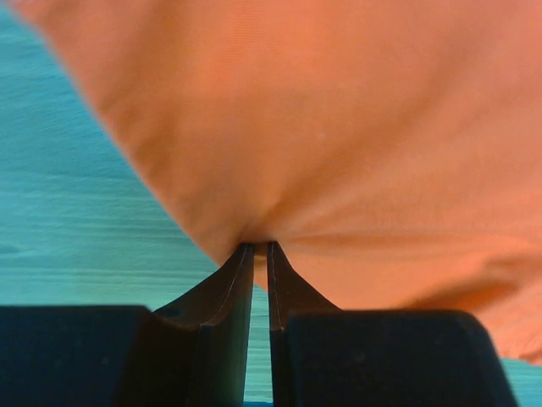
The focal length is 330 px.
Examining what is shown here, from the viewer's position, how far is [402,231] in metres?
0.144

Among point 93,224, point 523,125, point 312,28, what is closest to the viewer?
point 312,28

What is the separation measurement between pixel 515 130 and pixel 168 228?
14.1 centimetres

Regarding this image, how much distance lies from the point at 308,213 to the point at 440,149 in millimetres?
55

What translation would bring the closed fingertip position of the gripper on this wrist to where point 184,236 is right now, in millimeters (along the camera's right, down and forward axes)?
(-33, -6, -1)

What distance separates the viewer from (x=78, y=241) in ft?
0.495

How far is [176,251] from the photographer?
154 millimetres

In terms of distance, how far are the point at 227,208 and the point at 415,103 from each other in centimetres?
8.1

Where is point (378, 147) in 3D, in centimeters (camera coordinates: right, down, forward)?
(3.9, -2.2, 12.1)

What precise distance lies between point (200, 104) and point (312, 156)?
0.143ft

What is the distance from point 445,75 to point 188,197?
10.2cm

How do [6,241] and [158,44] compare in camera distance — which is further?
[6,241]

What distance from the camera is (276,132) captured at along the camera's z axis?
0.385 feet

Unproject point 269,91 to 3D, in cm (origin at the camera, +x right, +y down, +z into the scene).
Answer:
(-0.1, -3.8, 10.8)

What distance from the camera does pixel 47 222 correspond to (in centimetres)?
14.3

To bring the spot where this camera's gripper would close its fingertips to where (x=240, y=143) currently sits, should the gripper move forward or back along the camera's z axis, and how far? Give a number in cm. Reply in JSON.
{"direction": "back", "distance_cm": 2.9}

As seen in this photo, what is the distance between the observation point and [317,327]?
32mm

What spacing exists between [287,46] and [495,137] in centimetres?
8.3

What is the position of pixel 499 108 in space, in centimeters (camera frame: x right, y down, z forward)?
(7.8, -3.4, 11.3)

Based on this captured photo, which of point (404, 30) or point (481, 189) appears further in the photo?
point (481, 189)

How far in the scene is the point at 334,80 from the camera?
106mm

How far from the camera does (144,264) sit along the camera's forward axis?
161 millimetres

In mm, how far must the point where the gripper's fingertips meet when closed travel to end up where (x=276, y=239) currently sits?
9

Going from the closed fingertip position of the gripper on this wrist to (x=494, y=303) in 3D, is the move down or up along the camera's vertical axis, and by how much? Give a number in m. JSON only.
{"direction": "down", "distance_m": 0.033}

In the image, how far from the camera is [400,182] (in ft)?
0.426

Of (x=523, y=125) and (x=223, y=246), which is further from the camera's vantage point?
(x=223, y=246)

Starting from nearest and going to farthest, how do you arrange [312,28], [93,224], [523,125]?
[312,28], [523,125], [93,224]
